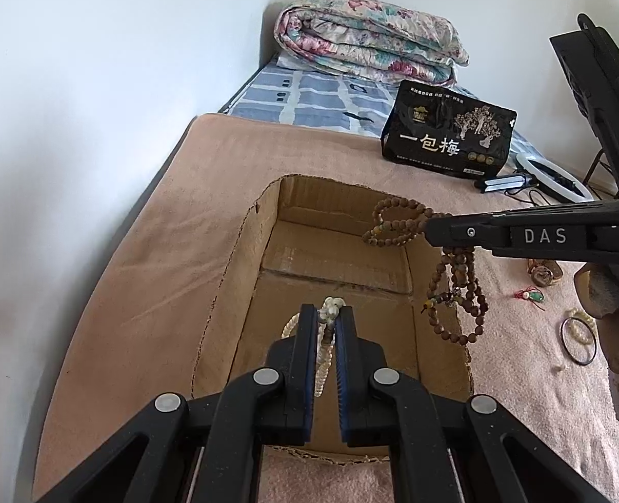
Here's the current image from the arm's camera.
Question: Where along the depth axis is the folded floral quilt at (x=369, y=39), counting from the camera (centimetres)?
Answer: I'd say 93.3cm.

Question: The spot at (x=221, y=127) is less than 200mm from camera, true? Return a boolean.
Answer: False

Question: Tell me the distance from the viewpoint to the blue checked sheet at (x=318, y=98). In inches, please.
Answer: Approximately 30.5in.

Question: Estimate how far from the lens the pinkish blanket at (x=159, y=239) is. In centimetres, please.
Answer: Looks like 31.9cm.

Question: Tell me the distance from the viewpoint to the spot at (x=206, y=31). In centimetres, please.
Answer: It's roughly 46.0cm from the lens.

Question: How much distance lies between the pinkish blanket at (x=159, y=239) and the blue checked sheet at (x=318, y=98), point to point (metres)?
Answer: Best guess: 0.630m.

